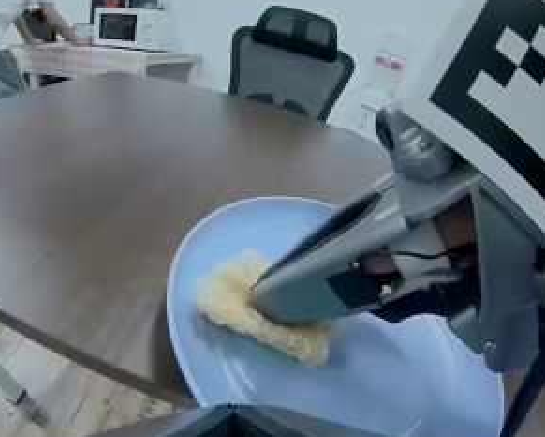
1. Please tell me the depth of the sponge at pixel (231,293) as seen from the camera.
6.6 inches
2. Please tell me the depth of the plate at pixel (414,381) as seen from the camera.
7.2 inches
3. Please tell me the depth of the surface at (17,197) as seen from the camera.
8.4 inches
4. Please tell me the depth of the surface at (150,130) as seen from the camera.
17.0 inches
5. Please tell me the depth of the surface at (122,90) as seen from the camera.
24.2 inches
